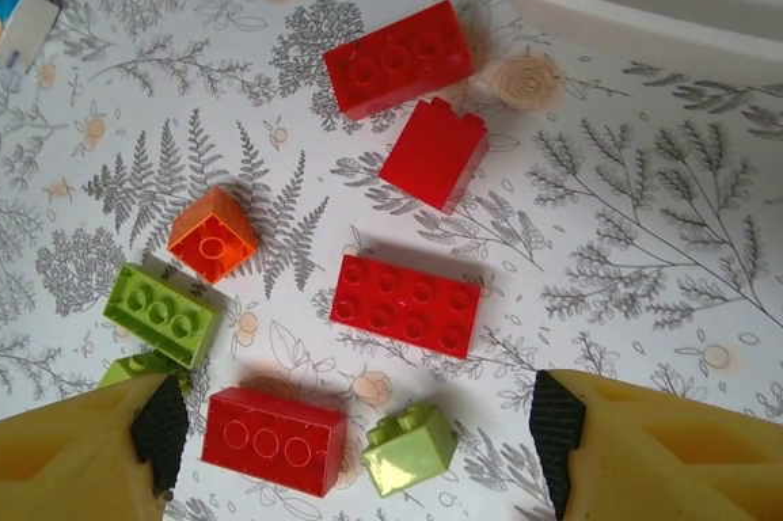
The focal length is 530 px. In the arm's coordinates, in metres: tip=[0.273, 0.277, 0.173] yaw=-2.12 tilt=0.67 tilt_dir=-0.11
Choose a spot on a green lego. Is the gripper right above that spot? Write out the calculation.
Green lego: at (413, 445)
Going straight down, the gripper lands at: (460, 326)
Gap right in the picture ≈ -0.020 m
Gap up in the picture ≈ -0.046 m
Picture right, in the arm's axes = (cos(yaw), sin(yaw)) = (cos(-2.12), sin(-2.12)) = (-0.522, -0.853)
Picture up, in the arm's axes = (-sin(yaw), cos(yaw)) = (0.853, -0.522)
Move = gap right × picture right + gap up × picture up = -0.020 × (-0.522, -0.853) + (-0.046) × (0.853, -0.522) = (-0.029, 0.041) m
Target = tip + move = (0.273, 0.277) + (-0.029, 0.041) = (0.244, 0.318) m
Distance to move = √((-0.029)² + 0.041²) = 0.050 m
Lined up (within 0.02 m)? 0.050 ≥ 0.02, so no
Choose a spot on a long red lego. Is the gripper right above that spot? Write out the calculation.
Long red lego: at (417, 56)
Going straight down, the gripper lands at: (460, 326)
Gap right in the picture ≈ -0.013 m
Gap up in the picture ≈ 0.120 m
Picture right, in the arm's axes = (cos(yaw), sin(yaw)) = (cos(-2.12), sin(-2.12)) = (-0.522, -0.853)
Picture up, in the arm's axes = (-sin(yaw), cos(yaw)) = (0.853, -0.522)
Move = gap right × picture right + gap up × picture up = -0.013 × (-0.522, -0.853) + 0.120 × (0.853, -0.522) = (0.109, -0.052) m
Target = tip + move = (0.273, 0.277) + (0.109, -0.052) = (0.382, 0.225) m
Distance to move = √(0.109² + (-0.052)²) = 0.121 m
Lined up (within 0.02 m)? 0.121 ≥ 0.02, so no
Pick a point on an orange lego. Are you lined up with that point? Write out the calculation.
Orange lego: at (211, 239)
Going straight down, the gripper lands at: (460, 326)
Gap right in the picture ≈ -0.122 m
Gap up in the picture ≈ 0.042 m
Picture right, in the arm's axes = (cos(yaw), sin(yaw)) = (cos(-2.12), sin(-2.12)) = (-0.522, -0.853)
Picture up, in the arm's axes = (-sin(yaw), cos(yaw)) = (0.853, -0.522)
Move = gap right × picture right + gap up × picture up = -0.122 × (-0.522, -0.853) + 0.042 × (0.853, -0.522) = (0.100, 0.082) m
Target = tip + move = (0.273, 0.277) + (0.100, 0.082) = (0.373, 0.359) m
Distance to move = √(0.100² + 0.082²) = 0.129 m
Lined up (within 0.02 m)? 0.129 ≥ 0.02, so no
